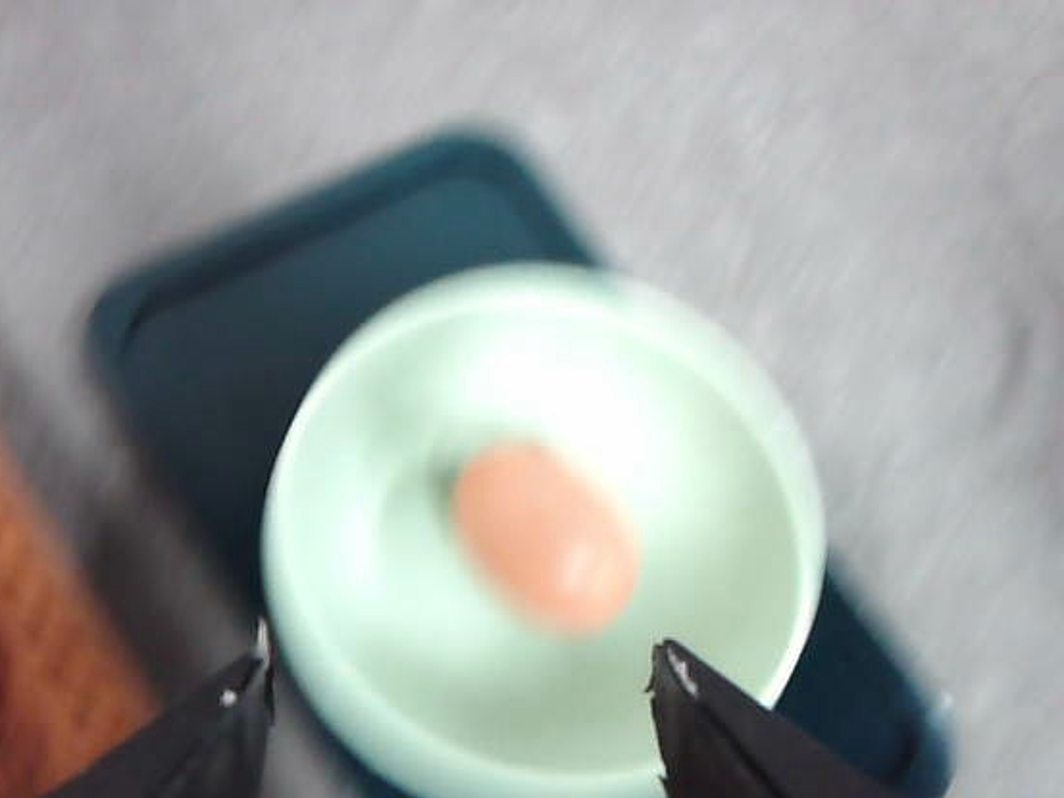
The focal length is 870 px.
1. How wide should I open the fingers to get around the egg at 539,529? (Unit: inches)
Approx. 1.7 in
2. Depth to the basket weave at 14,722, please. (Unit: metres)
Approx. 0.234 m
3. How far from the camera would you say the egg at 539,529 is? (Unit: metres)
Approx. 0.268 m
